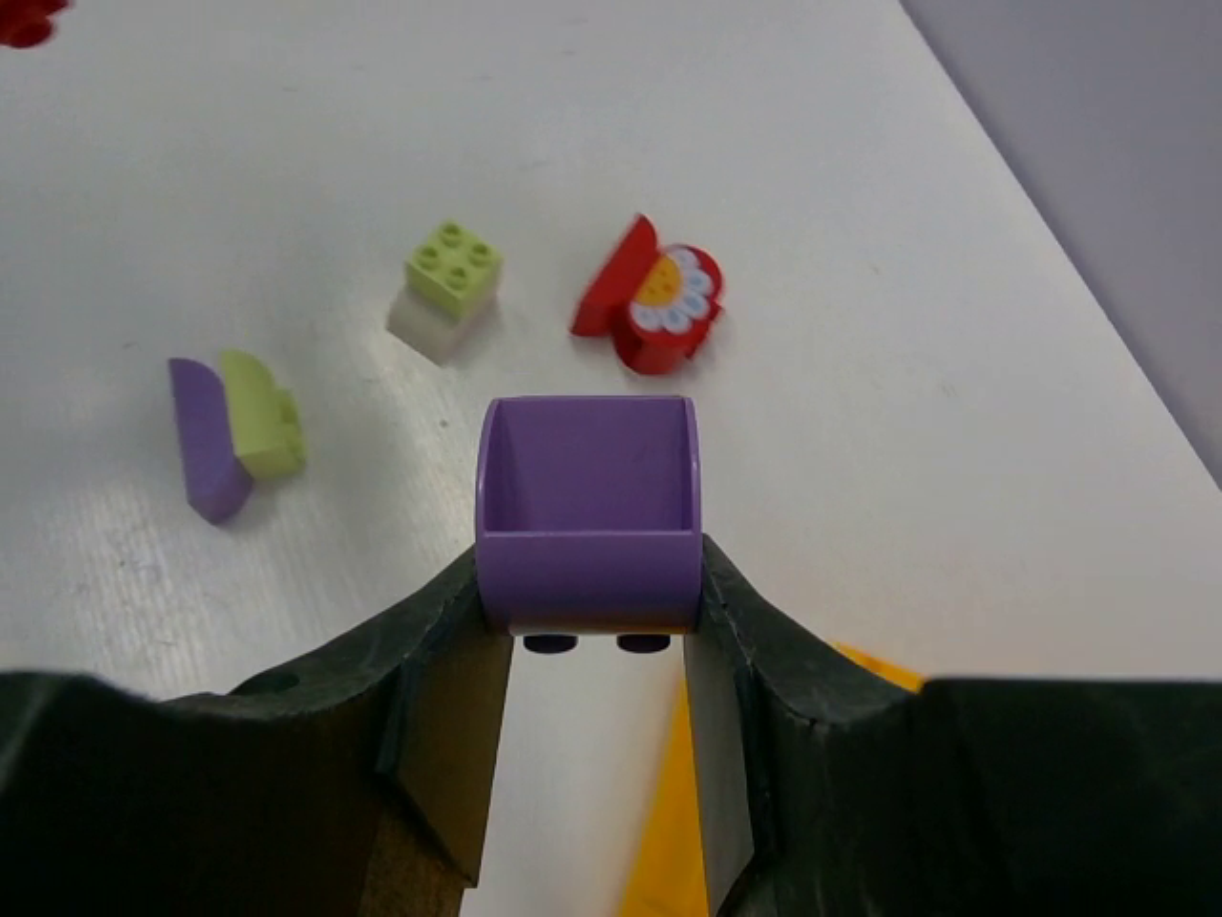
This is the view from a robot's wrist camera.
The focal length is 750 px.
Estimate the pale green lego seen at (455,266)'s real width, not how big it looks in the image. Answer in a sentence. The span of the pale green lego seen at (455,266) from edge to edge is 0.036m.
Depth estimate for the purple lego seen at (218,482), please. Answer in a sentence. The z-distance from the camera to the purple lego seen at (218,482) is 0.291m.
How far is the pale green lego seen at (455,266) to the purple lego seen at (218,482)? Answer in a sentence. Between the pale green lego seen at (455,266) and the purple lego seen at (218,482), the distance is 0.132m.
